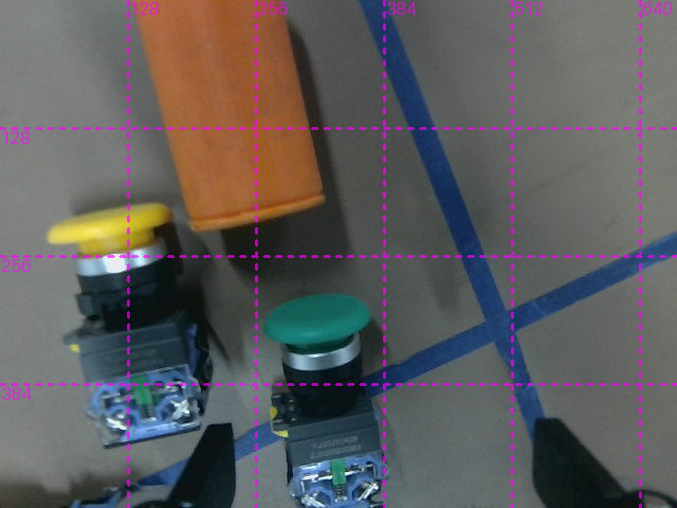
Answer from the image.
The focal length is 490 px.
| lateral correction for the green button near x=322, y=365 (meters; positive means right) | -0.019 |
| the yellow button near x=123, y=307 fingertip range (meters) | 0.093 |
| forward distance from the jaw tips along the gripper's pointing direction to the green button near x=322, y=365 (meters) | 0.013 |
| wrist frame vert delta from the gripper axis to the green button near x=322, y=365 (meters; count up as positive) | 0.018 |
